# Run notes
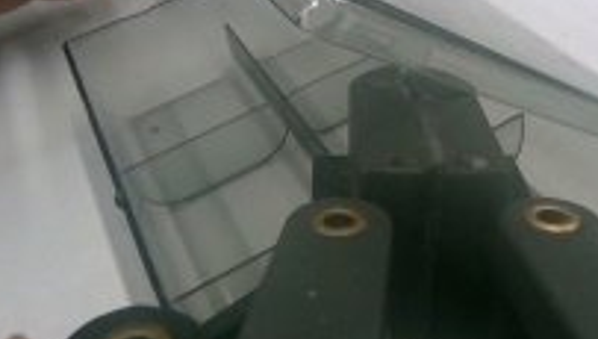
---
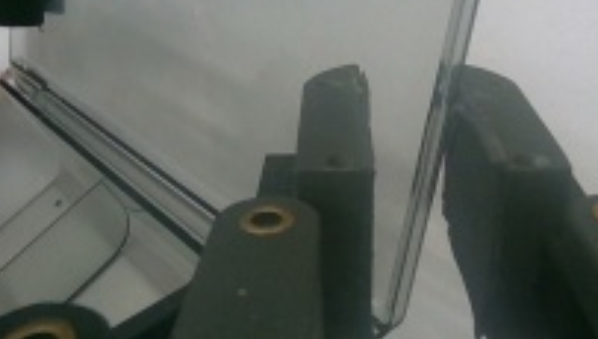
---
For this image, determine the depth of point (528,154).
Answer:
7.7 cm
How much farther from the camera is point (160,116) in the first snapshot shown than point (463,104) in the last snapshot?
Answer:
17.6 cm
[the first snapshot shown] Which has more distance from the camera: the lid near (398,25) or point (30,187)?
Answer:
point (30,187)
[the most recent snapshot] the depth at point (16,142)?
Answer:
23.5 cm
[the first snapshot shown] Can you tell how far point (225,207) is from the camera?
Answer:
22.8 cm
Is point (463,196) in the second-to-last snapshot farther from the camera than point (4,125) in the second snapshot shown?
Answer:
no
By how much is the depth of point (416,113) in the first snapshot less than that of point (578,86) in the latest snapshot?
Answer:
8.4 cm
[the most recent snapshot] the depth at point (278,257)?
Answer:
6.7 cm
